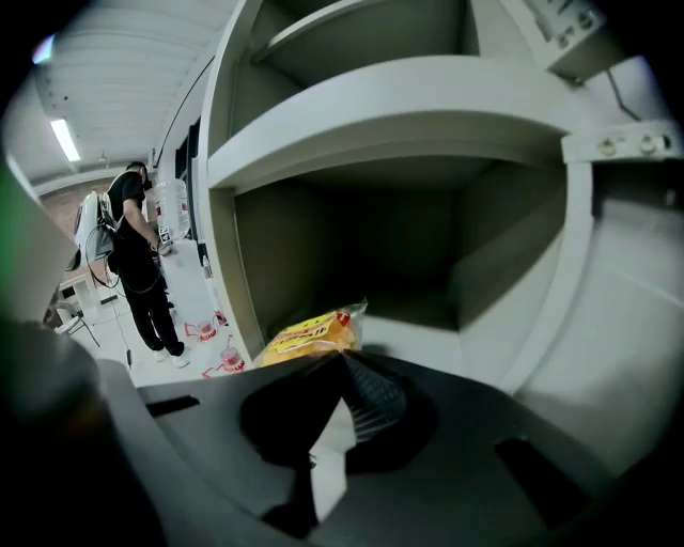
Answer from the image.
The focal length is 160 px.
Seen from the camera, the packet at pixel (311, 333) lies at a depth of 5.0 inches.
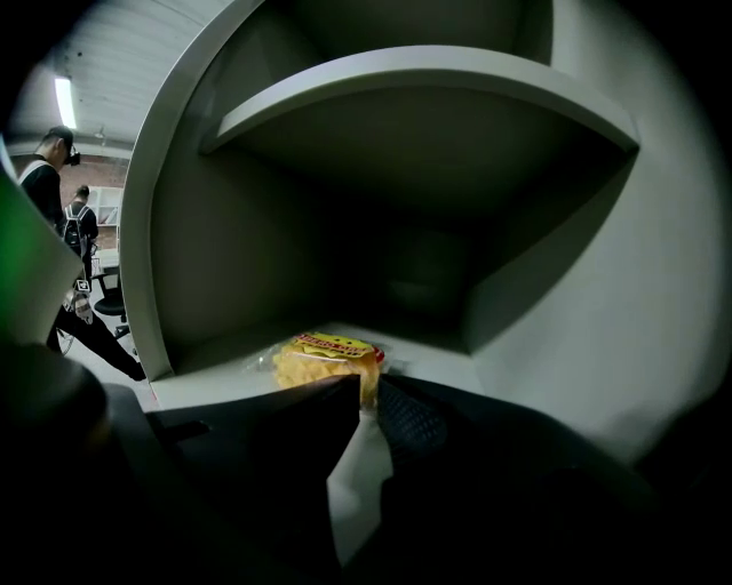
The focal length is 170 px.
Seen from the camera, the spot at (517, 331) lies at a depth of 4.8 inches.
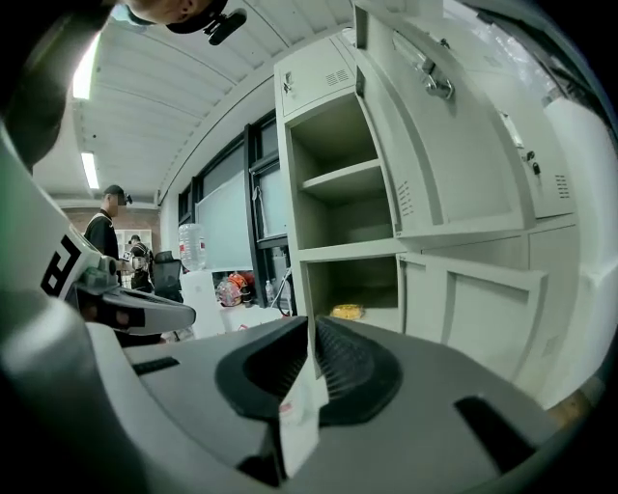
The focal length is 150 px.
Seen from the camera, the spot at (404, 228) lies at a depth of 10.3 inches.
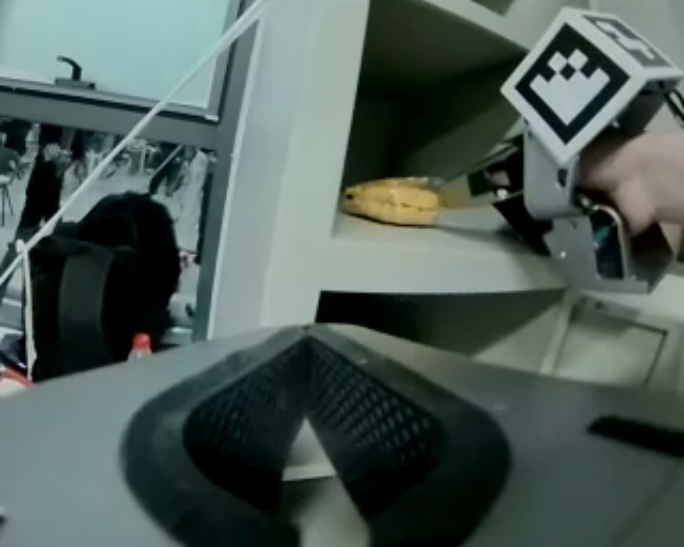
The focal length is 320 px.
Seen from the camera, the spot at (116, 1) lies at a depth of 20.8 inches.
